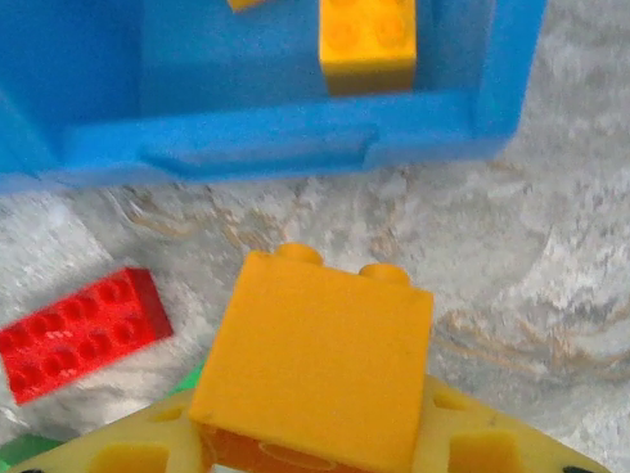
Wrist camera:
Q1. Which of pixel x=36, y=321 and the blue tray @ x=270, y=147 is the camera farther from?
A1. Pixel x=36, y=321 is deeper.

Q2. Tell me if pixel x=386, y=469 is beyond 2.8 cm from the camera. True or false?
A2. True.

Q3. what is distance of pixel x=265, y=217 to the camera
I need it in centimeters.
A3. The camera is 20.6 cm from pixel x=265, y=217.

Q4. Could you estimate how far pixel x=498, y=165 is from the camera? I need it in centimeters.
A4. It's roughly 19.6 cm from the lens.

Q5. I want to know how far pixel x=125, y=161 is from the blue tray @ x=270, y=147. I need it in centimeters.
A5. approx 4.7 cm

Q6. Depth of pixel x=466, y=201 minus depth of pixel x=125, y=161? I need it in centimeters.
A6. Pixel x=466, y=201 sits 3.9 cm further back.

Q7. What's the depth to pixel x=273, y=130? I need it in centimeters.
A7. 15.1 cm or so.

